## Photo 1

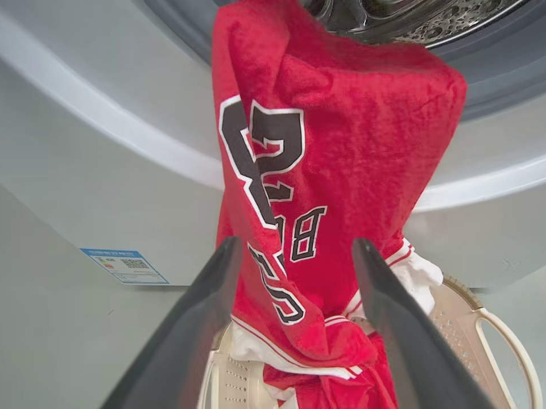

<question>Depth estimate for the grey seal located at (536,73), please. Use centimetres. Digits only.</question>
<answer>14.3</answer>
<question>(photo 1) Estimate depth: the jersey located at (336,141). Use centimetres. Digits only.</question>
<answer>16.4</answer>
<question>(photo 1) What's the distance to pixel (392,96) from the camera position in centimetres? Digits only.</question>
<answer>14.6</answer>
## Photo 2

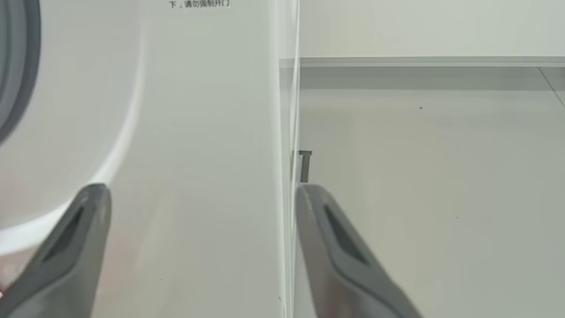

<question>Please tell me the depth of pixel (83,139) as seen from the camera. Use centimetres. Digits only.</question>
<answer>27.4</answer>
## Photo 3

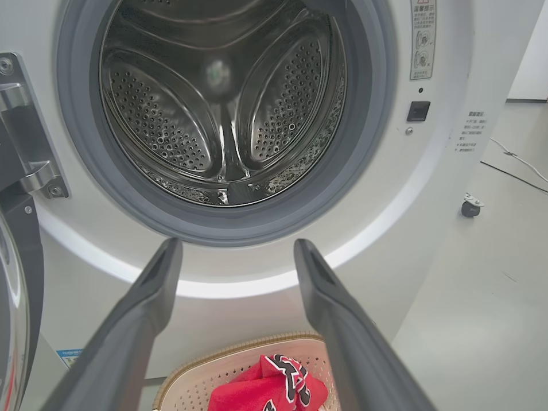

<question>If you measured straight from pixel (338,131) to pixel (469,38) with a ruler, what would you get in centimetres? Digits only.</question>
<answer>14.3</answer>
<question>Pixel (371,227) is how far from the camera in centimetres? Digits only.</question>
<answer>37.3</answer>
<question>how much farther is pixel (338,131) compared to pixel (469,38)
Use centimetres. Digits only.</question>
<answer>7.2</answer>
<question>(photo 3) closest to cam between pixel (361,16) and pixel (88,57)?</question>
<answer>pixel (88,57)</answer>
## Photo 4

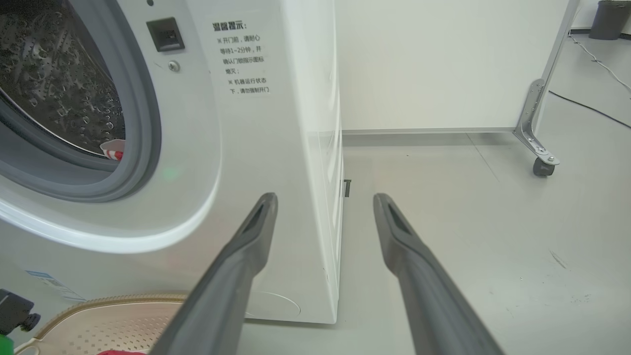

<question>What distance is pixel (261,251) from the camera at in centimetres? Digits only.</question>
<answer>8.0</answer>
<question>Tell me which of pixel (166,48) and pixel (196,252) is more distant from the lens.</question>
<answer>pixel (196,252)</answer>
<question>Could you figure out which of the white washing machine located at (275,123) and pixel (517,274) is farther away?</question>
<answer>pixel (517,274)</answer>
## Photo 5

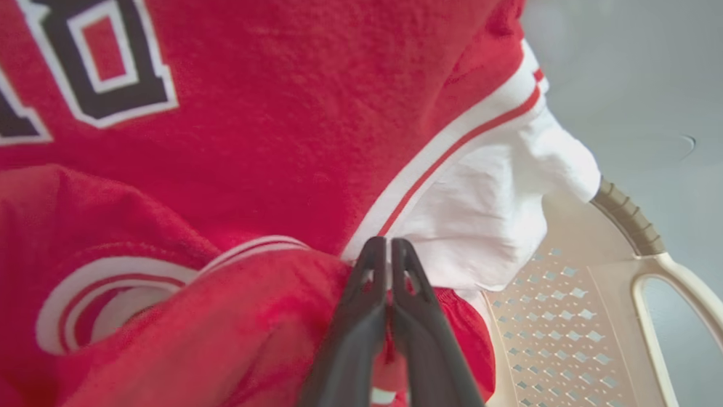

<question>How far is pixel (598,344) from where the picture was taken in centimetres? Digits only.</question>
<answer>15.7</answer>
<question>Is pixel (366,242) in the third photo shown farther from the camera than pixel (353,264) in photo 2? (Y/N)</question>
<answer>Y</answer>
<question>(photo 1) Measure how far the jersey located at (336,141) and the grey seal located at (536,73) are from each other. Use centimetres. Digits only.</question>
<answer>12.5</answer>
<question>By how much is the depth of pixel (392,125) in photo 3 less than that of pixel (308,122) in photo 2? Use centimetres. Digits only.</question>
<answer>54.8</answer>
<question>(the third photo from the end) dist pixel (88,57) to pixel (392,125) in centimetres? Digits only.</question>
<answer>29.4</answer>
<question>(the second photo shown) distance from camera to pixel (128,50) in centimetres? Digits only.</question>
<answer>23.4</answer>
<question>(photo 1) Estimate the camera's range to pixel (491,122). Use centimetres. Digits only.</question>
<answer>17.7</answer>
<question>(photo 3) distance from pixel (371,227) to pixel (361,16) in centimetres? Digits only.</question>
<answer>23.5</answer>
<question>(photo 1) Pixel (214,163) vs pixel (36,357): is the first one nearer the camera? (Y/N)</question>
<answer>Y</answer>
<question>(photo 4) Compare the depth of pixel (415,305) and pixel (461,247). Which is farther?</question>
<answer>pixel (461,247)</answer>
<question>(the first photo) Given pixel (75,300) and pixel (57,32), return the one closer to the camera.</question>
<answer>pixel (57,32)</answer>
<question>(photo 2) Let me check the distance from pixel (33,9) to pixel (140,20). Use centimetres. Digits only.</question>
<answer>6.3</answer>
